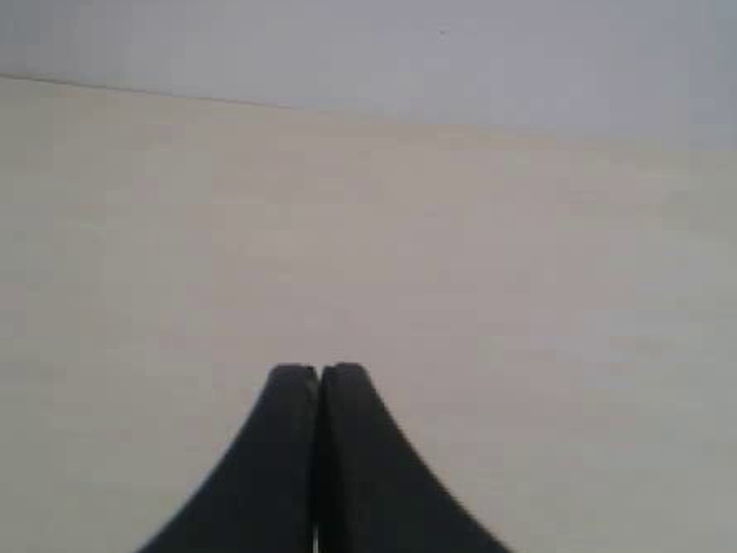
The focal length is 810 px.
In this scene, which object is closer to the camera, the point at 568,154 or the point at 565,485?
the point at 565,485

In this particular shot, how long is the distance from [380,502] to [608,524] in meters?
0.30

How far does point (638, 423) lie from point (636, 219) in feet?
0.67

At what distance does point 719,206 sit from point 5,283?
1.573ft

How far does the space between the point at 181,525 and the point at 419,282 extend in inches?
15.95

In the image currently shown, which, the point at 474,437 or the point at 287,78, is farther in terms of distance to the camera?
the point at 287,78

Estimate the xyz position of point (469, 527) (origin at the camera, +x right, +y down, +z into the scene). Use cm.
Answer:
(0.9, 2.3, 8.0)

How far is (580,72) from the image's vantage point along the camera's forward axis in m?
0.63

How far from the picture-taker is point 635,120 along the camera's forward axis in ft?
2.15

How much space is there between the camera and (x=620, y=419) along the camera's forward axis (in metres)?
0.41

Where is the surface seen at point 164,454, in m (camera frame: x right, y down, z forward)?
(-0.087, 0.075, 0.352)

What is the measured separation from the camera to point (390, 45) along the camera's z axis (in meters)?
0.61

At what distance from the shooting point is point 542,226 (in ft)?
1.80

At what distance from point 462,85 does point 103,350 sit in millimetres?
364

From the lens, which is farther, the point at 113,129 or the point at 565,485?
the point at 113,129

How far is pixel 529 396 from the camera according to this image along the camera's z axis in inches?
16.25

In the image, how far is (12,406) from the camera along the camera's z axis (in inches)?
14.21

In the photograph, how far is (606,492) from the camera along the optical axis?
14.62 inches

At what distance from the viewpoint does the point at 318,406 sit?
0.338 ft

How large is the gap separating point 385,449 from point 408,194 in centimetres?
47.4

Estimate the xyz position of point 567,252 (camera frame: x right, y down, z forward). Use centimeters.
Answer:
(12.5, -1.6, 52.7)
